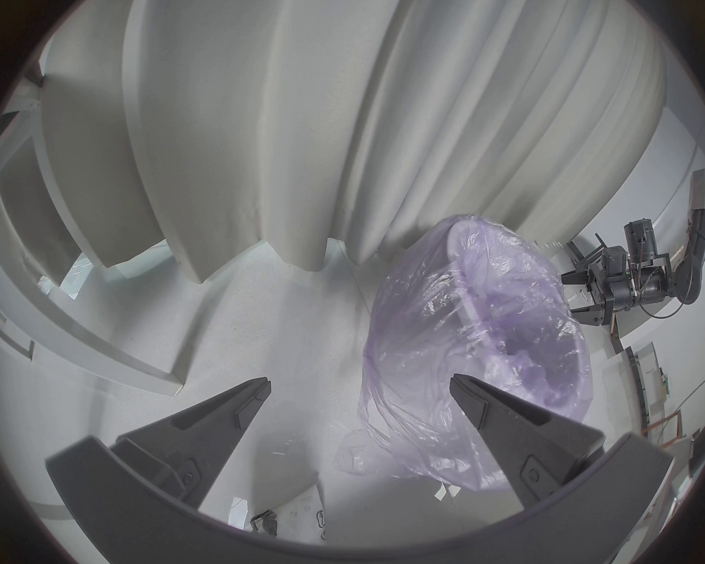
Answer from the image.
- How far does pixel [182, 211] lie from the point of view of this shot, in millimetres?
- 197 mm.
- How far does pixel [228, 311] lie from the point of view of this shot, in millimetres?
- 305 mm.
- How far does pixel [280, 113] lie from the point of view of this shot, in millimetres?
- 187 mm.
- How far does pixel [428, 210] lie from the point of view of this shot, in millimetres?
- 373 mm.
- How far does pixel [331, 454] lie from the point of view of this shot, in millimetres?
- 226 mm.
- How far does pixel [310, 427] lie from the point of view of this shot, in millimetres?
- 242 mm.
